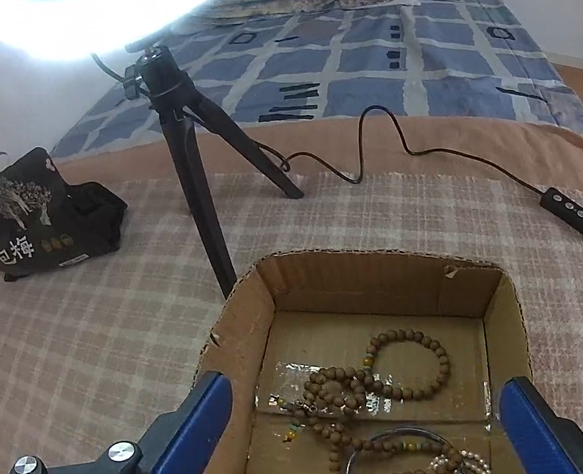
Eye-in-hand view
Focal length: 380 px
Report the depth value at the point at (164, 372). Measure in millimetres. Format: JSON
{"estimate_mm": 276}
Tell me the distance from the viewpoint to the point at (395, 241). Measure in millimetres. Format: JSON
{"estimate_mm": 306}
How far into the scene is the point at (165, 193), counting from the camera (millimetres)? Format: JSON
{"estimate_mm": 428}
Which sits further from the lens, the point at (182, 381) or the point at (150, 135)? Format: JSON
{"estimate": "point at (150, 135)"}
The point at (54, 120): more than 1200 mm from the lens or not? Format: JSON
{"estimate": false}
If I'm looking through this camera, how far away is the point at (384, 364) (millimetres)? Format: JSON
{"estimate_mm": 233}
